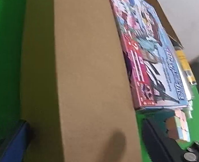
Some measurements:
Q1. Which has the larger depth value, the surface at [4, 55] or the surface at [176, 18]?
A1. surface at [176, 18]

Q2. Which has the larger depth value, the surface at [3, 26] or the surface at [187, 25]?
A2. surface at [187, 25]

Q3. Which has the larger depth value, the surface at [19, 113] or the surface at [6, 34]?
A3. surface at [6, 34]

